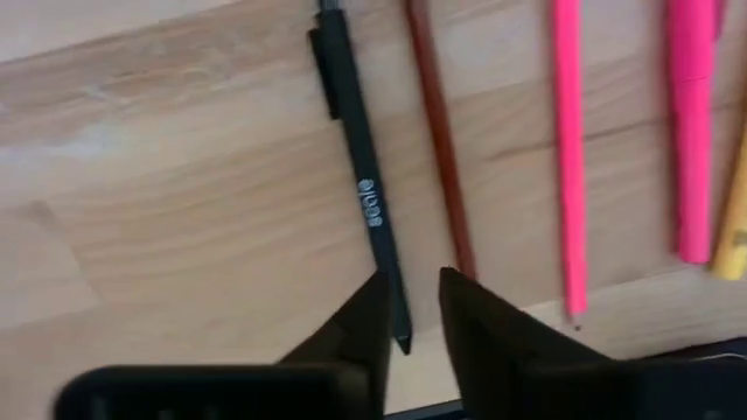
**Question:** Which should a helper touch first if told to work through the objects from left to right in this photo, the pink pencil at column 572, row 252 or the pink highlighter at column 693, row 240?
A: the pink highlighter
B: the pink pencil
**Answer:** B

**Question:** Sliding the pink highlighter at column 693, row 240 toward the black pen at column 330, row 39? Push it right or left, as the camera sees it?
A: left
B: right
**Answer:** A

**Question:** Spin the picture a full turn in its own plane. Which side of the black pen at column 330, row 39 is the brown pencil at column 460, row 240 on then, left or right?
A: left
B: right
**Answer:** B

**Question:** As the camera sees it, are both 'the gripper isn't left of the pink pencil at column 572, row 252' and 'the pink pencil at column 572, row 252 isn't right of the gripper' true?
A: yes
B: no
**Answer:** B

**Question:** If the image is covered over from the top downward, is the black pen at column 330, row 39 hidden before the pink pencil at column 572, row 252?
A: yes
B: no
**Answer:** A

